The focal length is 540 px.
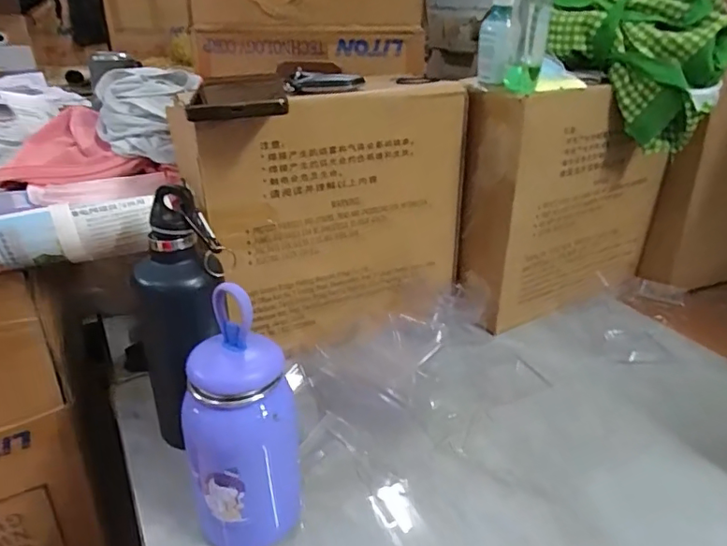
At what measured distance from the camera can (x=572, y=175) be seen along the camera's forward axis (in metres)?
0.606

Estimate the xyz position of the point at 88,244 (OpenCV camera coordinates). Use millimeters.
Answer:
(-232, -24, 459)

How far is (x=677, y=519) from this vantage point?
419 millimetres

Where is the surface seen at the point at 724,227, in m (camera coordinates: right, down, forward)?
(0.514, -0.065, 0.771)

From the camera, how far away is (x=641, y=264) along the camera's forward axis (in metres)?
0.745

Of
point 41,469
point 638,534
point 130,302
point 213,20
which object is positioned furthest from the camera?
point 213,20

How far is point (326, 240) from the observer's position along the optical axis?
0.563 m

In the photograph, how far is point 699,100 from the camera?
542mm

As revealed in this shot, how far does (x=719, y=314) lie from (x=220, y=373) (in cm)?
66.0

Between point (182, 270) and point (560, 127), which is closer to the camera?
point (182, 270)

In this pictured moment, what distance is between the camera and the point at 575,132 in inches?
22.88

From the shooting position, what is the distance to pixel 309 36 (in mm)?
726

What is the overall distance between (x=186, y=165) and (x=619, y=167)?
1.644 feet

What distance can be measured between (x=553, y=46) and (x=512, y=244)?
0.232 meters

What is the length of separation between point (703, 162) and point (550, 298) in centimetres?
25.6

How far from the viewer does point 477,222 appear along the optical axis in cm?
62.9

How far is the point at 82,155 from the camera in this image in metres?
0.627

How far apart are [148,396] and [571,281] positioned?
51.0 cm

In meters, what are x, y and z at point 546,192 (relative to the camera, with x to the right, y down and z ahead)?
(0.200, -0.088, 0.591)

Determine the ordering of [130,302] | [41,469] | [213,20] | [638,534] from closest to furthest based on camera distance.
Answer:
[638,534]
[41,469]
[130,302]
[213,20]

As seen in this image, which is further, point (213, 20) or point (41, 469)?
point (213, 20)

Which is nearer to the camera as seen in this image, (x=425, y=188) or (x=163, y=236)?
(x=163, y=236)

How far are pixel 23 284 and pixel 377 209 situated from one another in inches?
13.31
